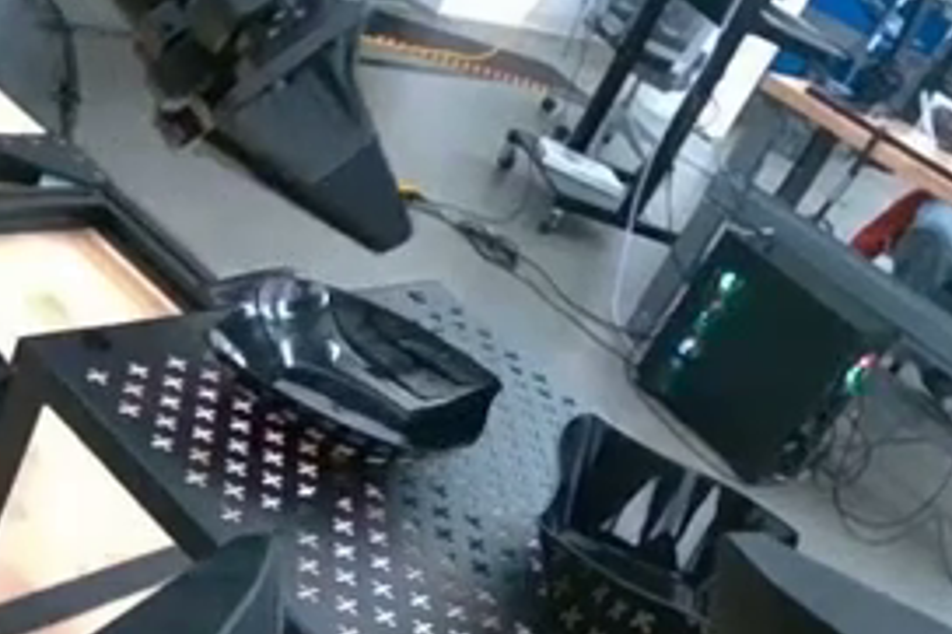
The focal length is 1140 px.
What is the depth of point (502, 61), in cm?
472.2
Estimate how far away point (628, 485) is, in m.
0.385
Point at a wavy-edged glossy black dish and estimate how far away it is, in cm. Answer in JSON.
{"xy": [327, 348], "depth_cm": 36.9}
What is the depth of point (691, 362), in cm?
299.3
